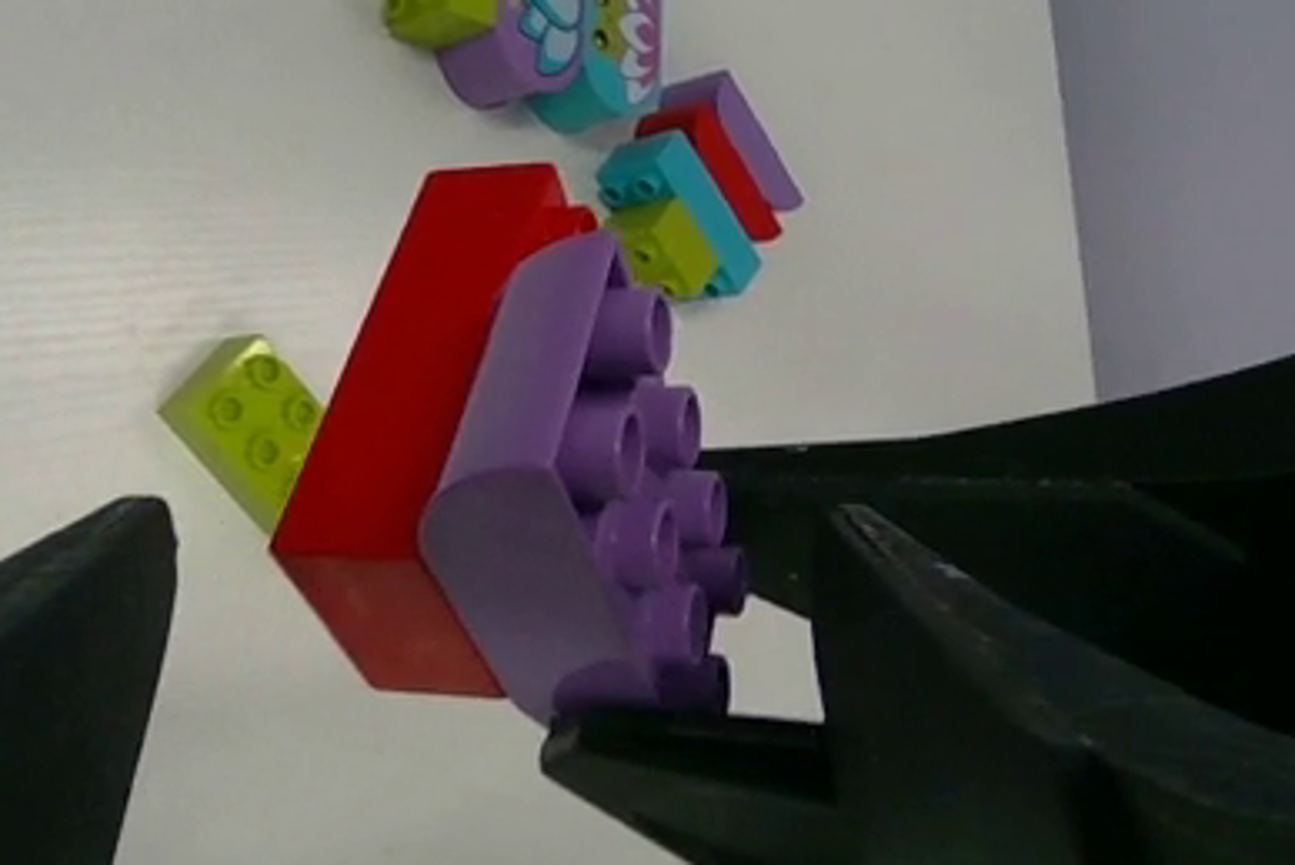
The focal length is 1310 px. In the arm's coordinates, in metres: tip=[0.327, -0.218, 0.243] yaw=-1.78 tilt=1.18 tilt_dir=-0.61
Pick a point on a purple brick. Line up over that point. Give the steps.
Purple brick: pixel (569, 536)
Going straight down, the gripper lands at: (482, 529)
Gap right in the picture ≈ -0.010 m (as if seen from straight overhead; perspective puts the point's pixel right of the landing spot)
Gap up in the picture ≈ -0.001 m
Picture right, in the arm's axes = (cos(yaw), sin(yaw)) = (cos(-1.78), sin(-1.78)) = (-0.208, -0.978)
Picture up, in the arm's axes = (-sin(yaw), cos(yaw)) = (0.978, -0.208)
Move = gap right × picture right + gap up × picture up = -0.010 × (-0.208, -0.978) + (-0.001) × (0.978, -0.208) = (0.001, 0.010) m
New position = tip + move = (0.327, -0.218) + (0.001, 0.010) = (0.328, -0.208) m
Distance to move = √(0.001² + 0.010²) = 0.010 m
Lined up before the move (within 0.02 m)? 0.010 < 0.02, so yes
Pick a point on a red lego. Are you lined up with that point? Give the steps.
Red lego: pixel (348, 536)
Going straight down, the gripper lands at: (482, 529)
Gap right in the picture ≈ -0.018 m
Gap up in the picture ≈ -0.002 m
Picture right, in the arm's axes = (cos(yaw), sin(yaw)) = (cos(-1.78), sin(-1.78)) = (-0.208, -0.978)
Picture up, in the arm's axes = (-sin(yaw), cos(yaw)) = (0.978, -0.208)
Move = gap right × picture right + gap up × picture up = -0.018 × (-0.208, -0.978) + (-0.002) × (0.978, -0.208) = (0.002, 0.018) m
New position = tip + move = (0.327, -0.218) + (0.002, 0.018) = (0.329, -0.200) m
Distance to move = √(0.002² + 0.018²) = 0.018 m
Lined up (within 0.02 m)? 0.018 < 0.02, so yes
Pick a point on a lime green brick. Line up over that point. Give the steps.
Lime green brick: pixel (245, 409)
Going straight down, the gripper lands at: (482, 529)
Gap right in the picture ≈ 0.086 m (as if seen from straight overhead; perspective puts the point's pixel left of the landing spot)
Gap up in the picture ≈ 0.037 m
Picture right, in the arm's axes = (cos(yaw), sin(yaw)) = (cos(-1.78), sin(-1.78)) = (-0.208, -0.978)
Picture up, in the arm's axes = (-sin(yaw), cos(yaw)) = (0.978, -0.208)
Move = gap right × picture right + gap up × picture up = 0.086 × (-0.208, -0.978) + 0.037 × (0.978, -0.208) = (0.018, -0.092) m
New position = tip + move = (0.327, -0.218) + (0.018, -0.092) = (0.345, -0.310) m
Distance to move = √(0.018² + (-0.092)²) = 0.094 m
Lined up before the move (within 0.02 m)? 0.094 ≥ 0.02, so no
